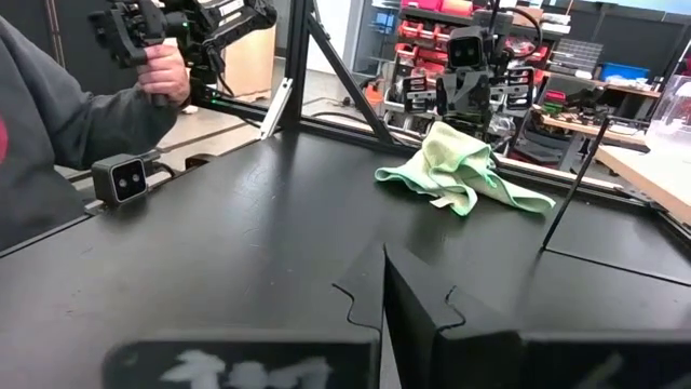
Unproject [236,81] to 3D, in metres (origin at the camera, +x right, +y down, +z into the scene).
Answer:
(-1.201, -1.253, 3.809)

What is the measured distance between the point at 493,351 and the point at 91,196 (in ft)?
1.548

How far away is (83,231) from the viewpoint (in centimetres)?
33.9

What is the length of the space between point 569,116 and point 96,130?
249.9 centimetres

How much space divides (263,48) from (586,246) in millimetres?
4116

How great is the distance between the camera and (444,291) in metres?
0.070

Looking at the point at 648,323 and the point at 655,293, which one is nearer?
the point at 648,323

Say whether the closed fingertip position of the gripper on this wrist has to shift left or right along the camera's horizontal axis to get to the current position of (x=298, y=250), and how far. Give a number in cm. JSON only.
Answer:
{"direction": "left", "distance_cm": 6.2}

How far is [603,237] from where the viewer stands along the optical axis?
52.0 centimetres

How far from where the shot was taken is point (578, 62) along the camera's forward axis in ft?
11.148

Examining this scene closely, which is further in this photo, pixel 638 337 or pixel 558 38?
pixel 558 38

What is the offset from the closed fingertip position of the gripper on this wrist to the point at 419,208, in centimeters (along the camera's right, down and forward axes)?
(9.6, -0.1, 40.2)

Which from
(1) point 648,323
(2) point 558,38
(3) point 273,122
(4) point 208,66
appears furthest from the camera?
(2) point 558,38

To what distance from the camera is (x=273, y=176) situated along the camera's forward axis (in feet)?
1.731

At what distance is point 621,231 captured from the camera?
54.7 centimetres

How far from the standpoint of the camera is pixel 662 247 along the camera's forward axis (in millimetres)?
519

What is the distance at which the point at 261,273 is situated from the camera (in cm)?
32.8

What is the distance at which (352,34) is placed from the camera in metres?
4.573

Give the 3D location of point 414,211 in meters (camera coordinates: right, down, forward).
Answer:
(0.096, 0.022, 0.498)

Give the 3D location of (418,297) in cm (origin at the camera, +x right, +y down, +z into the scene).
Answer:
(1.4, 2.0, 6.8)

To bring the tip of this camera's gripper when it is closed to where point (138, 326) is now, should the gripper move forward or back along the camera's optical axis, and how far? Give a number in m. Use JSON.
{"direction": "forward", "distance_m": 0.143}

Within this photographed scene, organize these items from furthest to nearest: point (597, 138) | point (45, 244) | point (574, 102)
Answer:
point (574, 102), point (597, 138), point (45, 244)

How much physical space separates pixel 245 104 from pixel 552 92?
2.232 m

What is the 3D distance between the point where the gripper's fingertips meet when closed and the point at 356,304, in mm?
45

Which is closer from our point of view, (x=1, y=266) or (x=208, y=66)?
(x=1, y=266)

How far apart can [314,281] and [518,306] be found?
0.203 metres

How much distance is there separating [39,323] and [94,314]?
1.24 inches
